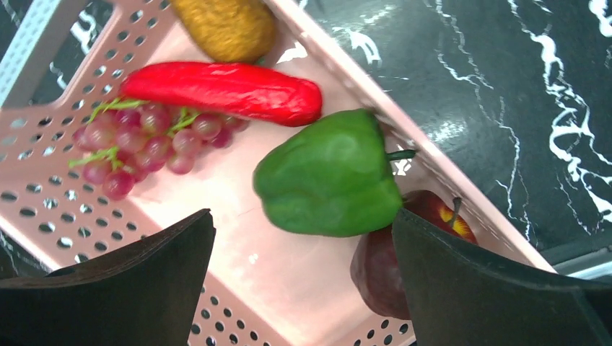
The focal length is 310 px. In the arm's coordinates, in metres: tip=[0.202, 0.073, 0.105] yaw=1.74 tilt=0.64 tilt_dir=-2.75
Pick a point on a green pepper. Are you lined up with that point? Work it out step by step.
Green pepper: at (324, 184)
Spot straight below the gripper: (311, 196)
Offset right in the image: about 0.008 m
Offset up in the image: about 0.009 m
Image right, in the arm's axes = (cos(yaw), sin(yaw)) = (cos(1.74), sin(1.74)) = (-0.168, 0.986)
Image up, in the arm's axes = (-sin(yaw), cos(yaw)) = (-0.986, -0.168)
Move = offset right * image right + offset up * image up = 0.008 * (-0.168, 0.986) + 0.009 * (-0.986, -0.168) = (-0.010, 0.006) m
Target = tip + move = (0.202, 0.073) + (-0.010, 0.006) = (0.192, 0.079) m
Length of the move = sqrt((-0.010)^2 + 0.006^2) = 0.012 m
Lined up (within 0.02 m)? 0.012 < 0.02, so yes
